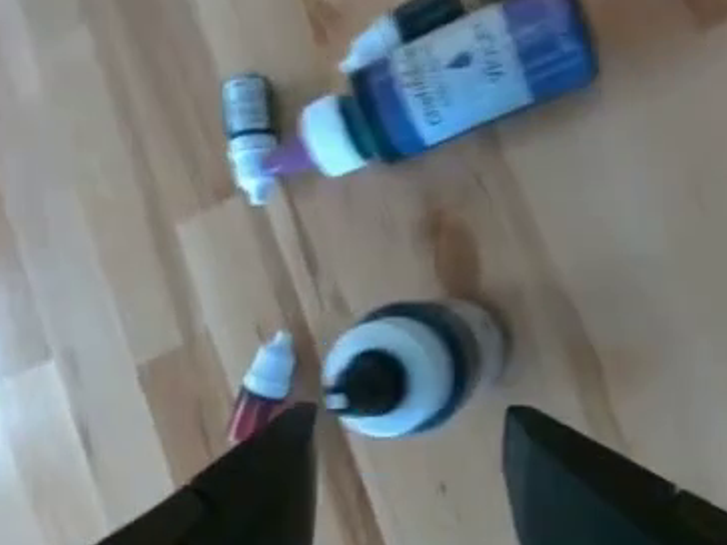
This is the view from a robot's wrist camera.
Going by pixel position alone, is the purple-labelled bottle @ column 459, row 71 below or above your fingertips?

above

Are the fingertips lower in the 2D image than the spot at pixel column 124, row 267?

yes

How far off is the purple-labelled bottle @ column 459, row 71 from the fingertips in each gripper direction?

right by 1.9 cm, up by 6.1 cm, forward by 11.7 cm

